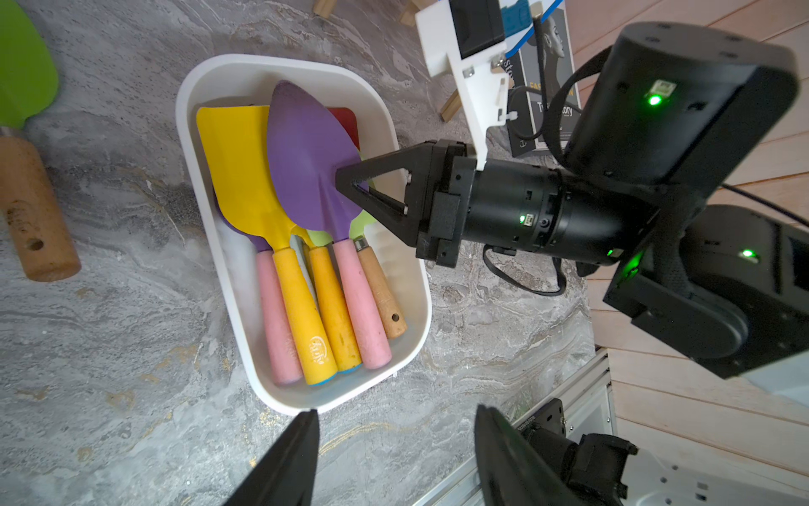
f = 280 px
Up or down relative to the camera picture to get the arm pointing at the purple shovel at (310, 144)?
up
Which direction and how far sideways to align the fingertips with the purple shovel at (310, 144) (mm)? Leave out the unit. Count right as positive.
-60
How much lateral travel brings the tool tip in line with the pink handle at (369, 331) (mm)? Leave out the unit. Use signs: + is right.
-23
The purple shovel at (310, 144) is how far from the camera (mm)? Leave out the unit.
197
In this picture, how far from the camera is the pink handle at (369, 331) (mm)? Leave out the unit.
234
